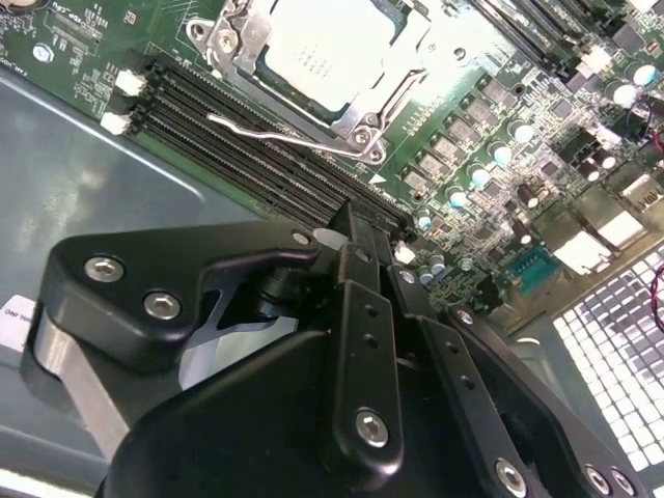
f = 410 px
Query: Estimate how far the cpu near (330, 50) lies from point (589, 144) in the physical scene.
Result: 12.3 centimetres
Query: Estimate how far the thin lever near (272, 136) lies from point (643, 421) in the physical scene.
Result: 19.3 centimetres
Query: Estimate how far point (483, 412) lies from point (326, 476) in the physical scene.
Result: 3.5 centimetres
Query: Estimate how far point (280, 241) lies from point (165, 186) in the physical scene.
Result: 11.8 centimetres
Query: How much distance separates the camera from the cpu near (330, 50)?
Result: 16.7 centimetres
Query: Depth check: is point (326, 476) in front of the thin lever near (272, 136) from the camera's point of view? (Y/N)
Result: Y
